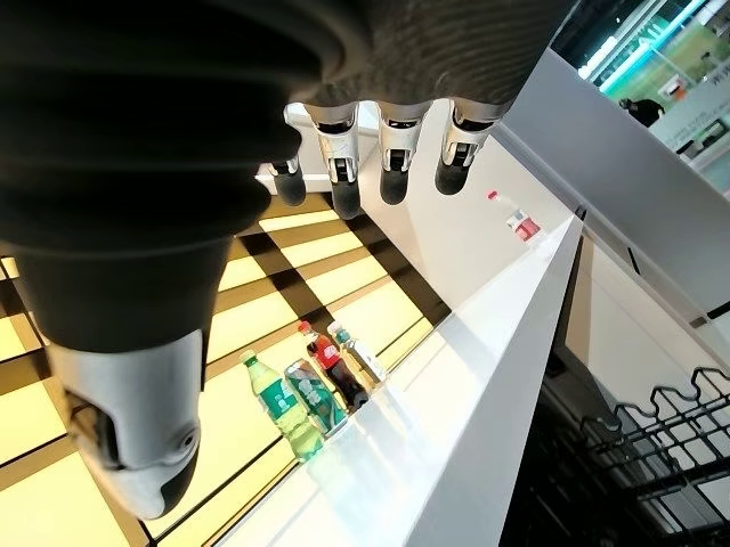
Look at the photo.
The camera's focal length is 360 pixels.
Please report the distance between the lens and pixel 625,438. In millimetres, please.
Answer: 378 millimetres
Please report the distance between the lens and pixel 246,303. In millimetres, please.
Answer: 946 millimetres
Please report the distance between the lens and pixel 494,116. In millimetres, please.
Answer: 115 millimetres
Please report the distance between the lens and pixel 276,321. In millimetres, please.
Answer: 949 millimetres
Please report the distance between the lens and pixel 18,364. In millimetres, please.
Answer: 603 millimetres
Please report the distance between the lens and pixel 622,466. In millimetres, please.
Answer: 380 millimetres
